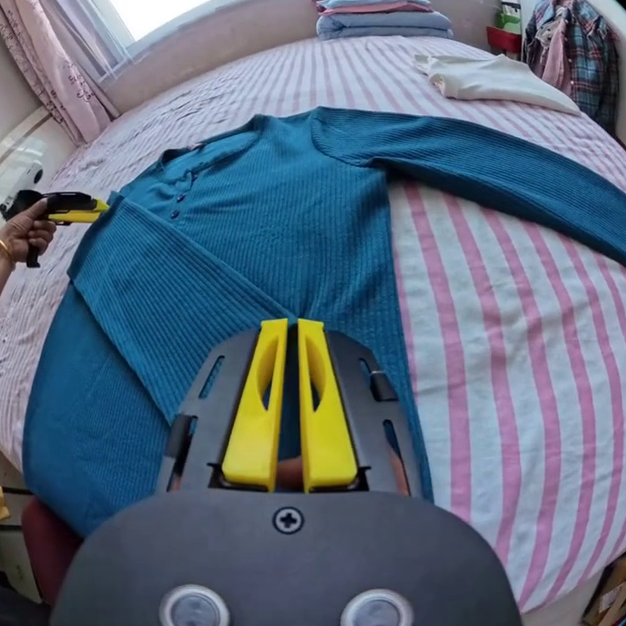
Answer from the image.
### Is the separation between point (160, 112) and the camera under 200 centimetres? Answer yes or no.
Yes.

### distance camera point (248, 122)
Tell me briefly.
About 57.1 centimetres from the camera.

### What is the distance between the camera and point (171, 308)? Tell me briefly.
Depth: 34.8 centimetres.

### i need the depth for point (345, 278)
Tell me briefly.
30.8 centimetres.

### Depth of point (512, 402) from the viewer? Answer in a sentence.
I'd estimate 20.9 centimetres.

